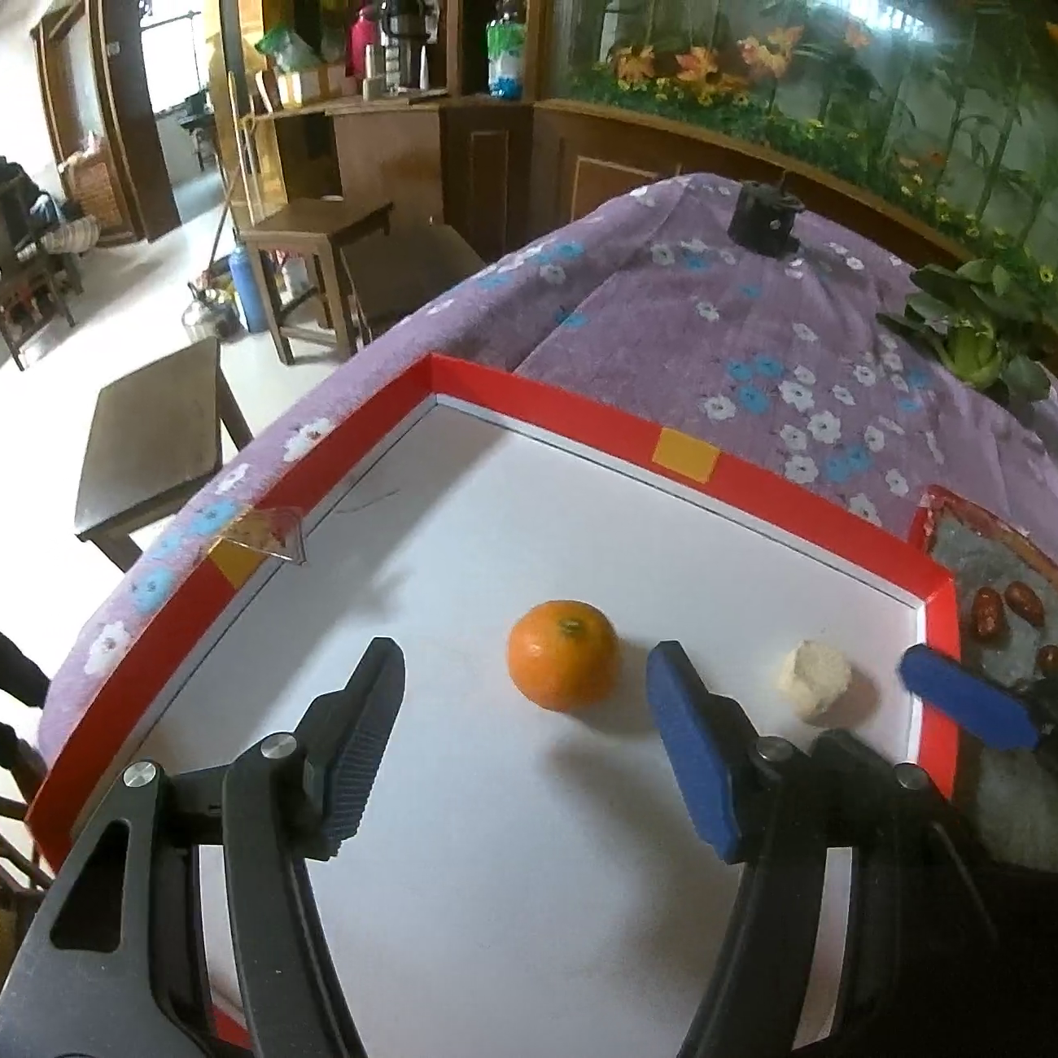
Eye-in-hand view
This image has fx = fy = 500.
The vertical direction in the picture that takes the purple flowered cloth at (775, 343) to the orange mandarin is down.
Compared with the purple flowered cloth at (775, 343), the orange mandarin is, in distance from the camera, closer.
Carrying the purple flowered cloth at (775, 343) to the orange mandarin means a horizontal move to the left in the frame.
